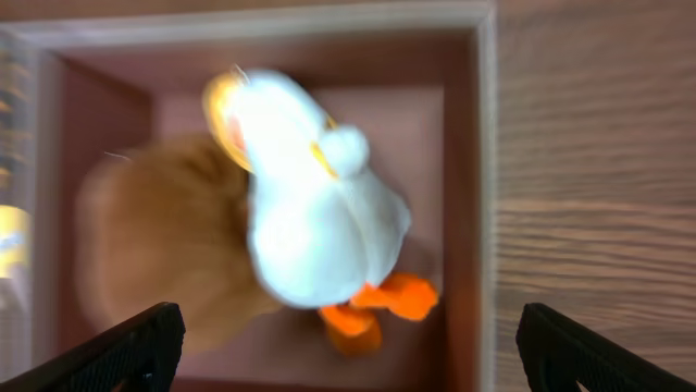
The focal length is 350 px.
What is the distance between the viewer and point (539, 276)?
0.20 metres

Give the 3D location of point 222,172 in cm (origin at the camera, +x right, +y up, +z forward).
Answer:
(-5.8, 1.0, 16.8)

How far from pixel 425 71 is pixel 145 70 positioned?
0.15 metres

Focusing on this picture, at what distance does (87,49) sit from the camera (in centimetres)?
15.7

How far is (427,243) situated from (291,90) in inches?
4.59

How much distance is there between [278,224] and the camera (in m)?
0.15

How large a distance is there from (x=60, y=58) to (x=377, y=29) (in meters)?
0.14

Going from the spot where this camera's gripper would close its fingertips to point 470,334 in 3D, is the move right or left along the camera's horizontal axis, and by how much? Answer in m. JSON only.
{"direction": "right", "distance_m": 0.059}

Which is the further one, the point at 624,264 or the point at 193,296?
the point at 624,264

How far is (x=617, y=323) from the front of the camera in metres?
0.20

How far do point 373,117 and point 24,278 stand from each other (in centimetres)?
18.6

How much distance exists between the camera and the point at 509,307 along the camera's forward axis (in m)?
0.20

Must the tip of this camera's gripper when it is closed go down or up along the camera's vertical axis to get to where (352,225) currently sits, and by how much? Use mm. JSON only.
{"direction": "up", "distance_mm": 22}

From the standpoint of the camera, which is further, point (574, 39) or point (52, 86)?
point (574, 39)

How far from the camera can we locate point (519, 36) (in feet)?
0.66

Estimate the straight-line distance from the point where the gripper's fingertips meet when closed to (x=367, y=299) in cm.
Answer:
6.7

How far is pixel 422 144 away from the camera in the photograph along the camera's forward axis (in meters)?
0.21

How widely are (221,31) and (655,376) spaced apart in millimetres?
167

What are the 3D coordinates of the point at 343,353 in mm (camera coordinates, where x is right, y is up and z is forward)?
(-1, -96, 213)

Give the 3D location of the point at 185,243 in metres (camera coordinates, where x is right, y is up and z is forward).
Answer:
(-0.066, -0.020, 0.146)

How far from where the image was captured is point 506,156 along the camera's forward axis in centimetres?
20.3

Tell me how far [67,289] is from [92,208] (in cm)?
5.6

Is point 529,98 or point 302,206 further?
point 529,98

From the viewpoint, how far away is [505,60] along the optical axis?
20.2 cm

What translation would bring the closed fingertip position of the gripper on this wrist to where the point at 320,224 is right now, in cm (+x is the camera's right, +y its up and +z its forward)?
(-1.0, 2.2, 5.0)
